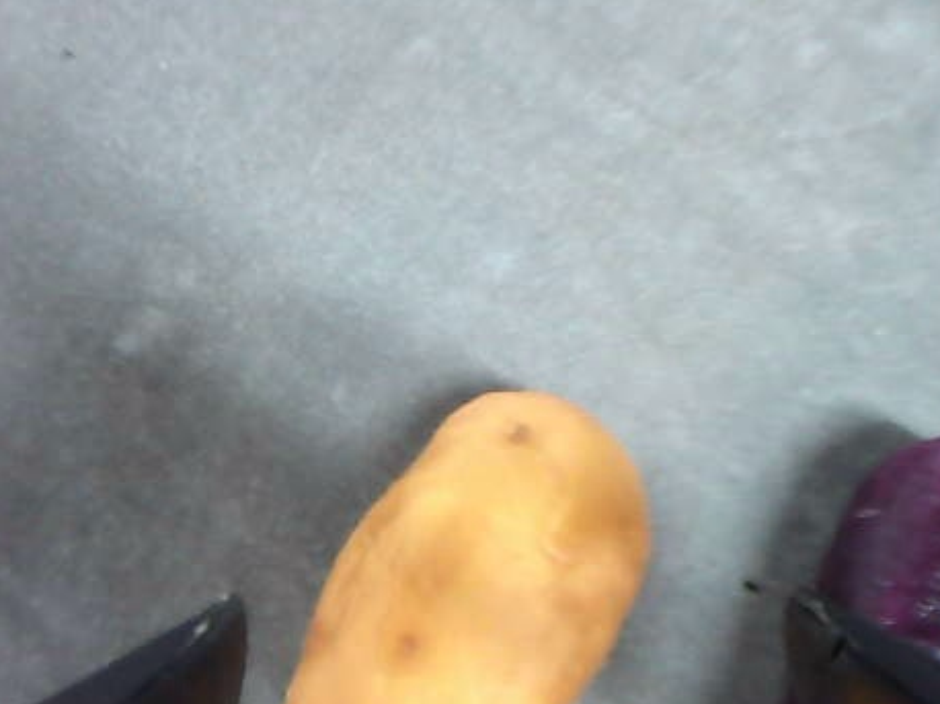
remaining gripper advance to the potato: 3.8 cm
